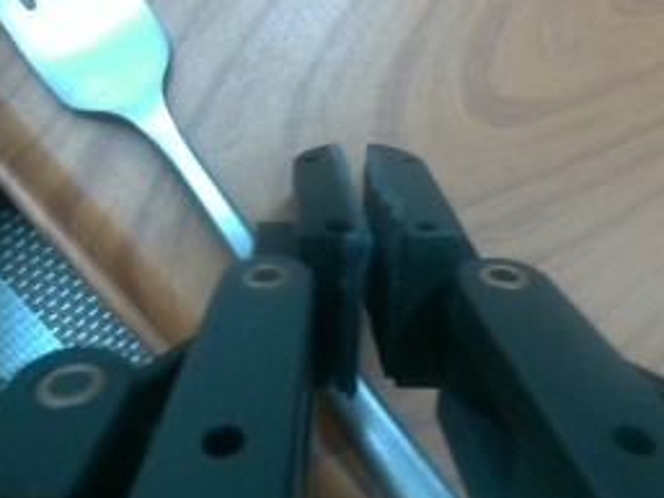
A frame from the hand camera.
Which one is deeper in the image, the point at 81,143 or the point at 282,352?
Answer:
point at 81,143
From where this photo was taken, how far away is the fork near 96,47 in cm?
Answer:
9.8
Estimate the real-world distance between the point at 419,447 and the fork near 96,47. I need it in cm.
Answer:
9.7
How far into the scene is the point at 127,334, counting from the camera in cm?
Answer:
10.2
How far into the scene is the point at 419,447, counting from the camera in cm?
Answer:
11.0
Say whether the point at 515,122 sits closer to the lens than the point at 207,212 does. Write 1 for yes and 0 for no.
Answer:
0
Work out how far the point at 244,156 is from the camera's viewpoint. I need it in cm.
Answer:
10.5
